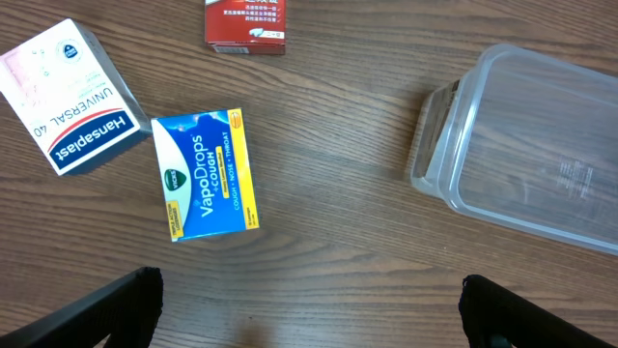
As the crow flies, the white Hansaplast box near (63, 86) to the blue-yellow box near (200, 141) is 11.8 cm.
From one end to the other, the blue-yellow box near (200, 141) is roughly 11.0 cm.
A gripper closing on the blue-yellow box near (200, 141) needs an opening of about 7.8 cm.
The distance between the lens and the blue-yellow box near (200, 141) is 28.0 cm.
